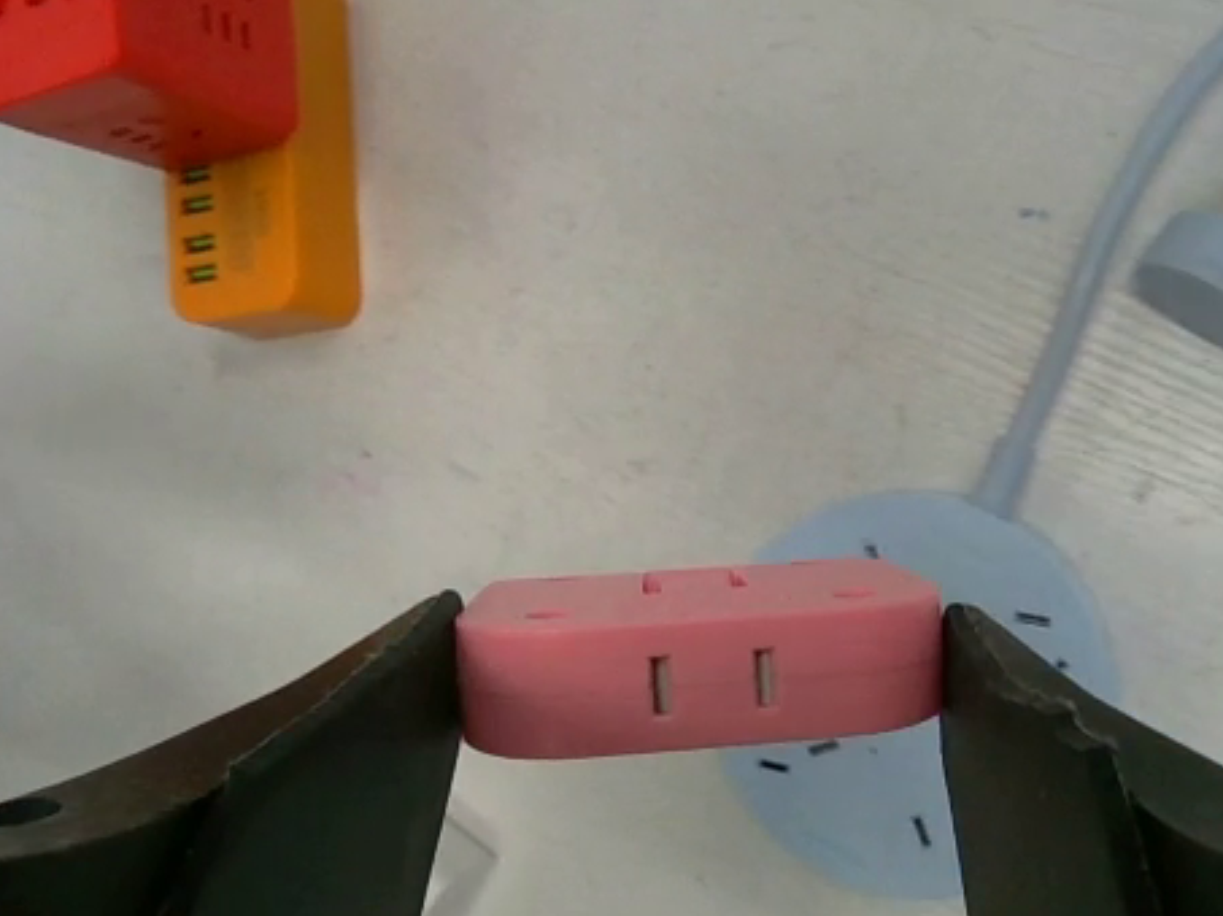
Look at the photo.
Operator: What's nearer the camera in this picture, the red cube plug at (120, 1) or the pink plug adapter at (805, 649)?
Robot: pink plug adapter
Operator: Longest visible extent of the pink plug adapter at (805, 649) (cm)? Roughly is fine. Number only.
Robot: 6
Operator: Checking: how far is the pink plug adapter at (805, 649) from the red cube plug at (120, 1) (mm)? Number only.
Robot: 248
